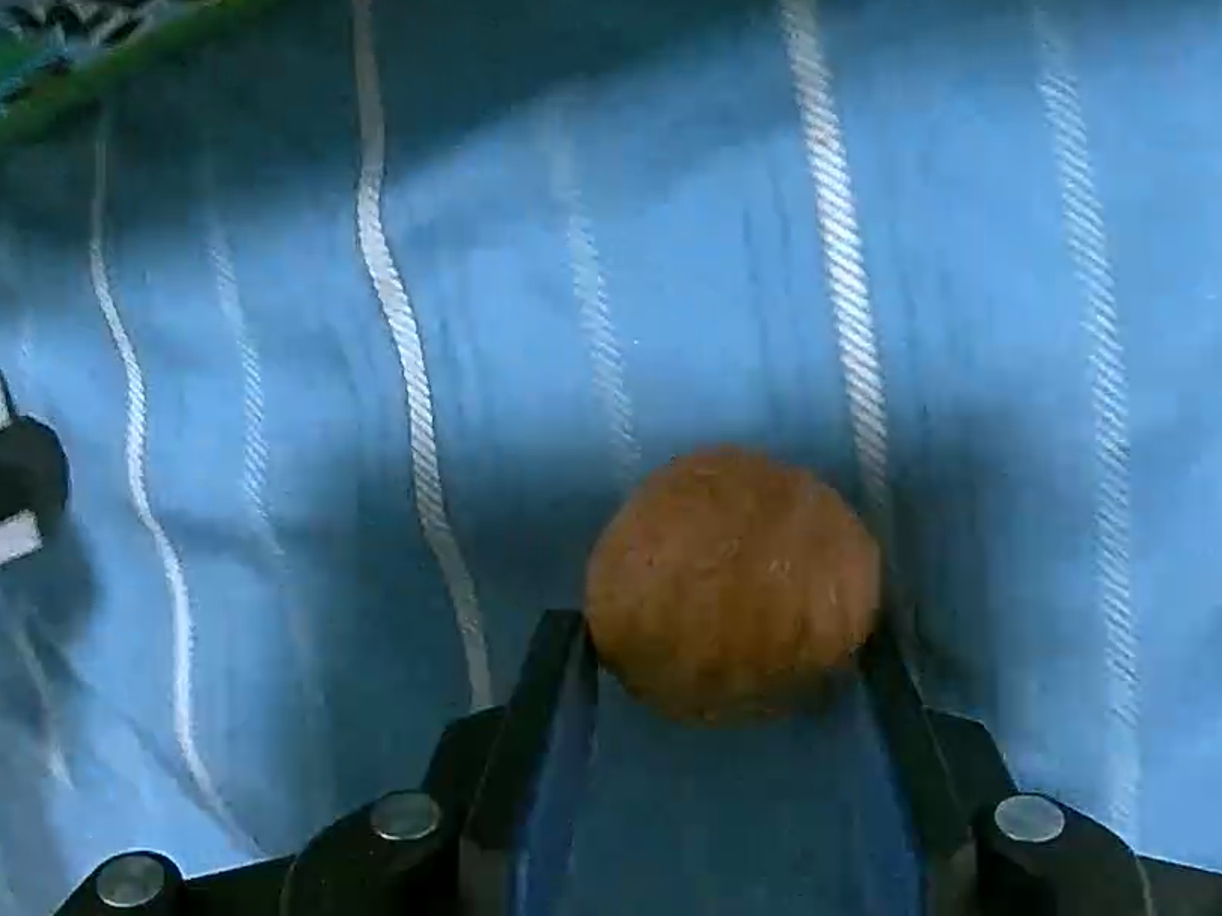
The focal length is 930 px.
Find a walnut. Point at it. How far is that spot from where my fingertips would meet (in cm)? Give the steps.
Where the fingertips would meet: at (726, 650), depth ≈ 12.9 cm
Walnut: at (731, 586), depth ≈ 10.3 cm
Ahead = object depth - fingertip depth = 10.3 - 12.9 = -2.6 cm
Right of the fingertips ≈ 0.0 cm
Down from the fingertips ≈ -1.5 cm
Straight-line distance = sqrt(ahead^2 + right^2 + down^2) = sqrt((-2.6)^2 + 0.0^2 + (-1.5)^2) = 3.0 cm
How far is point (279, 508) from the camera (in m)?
0.141
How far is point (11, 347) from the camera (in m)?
0.157
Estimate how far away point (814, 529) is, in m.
0.106
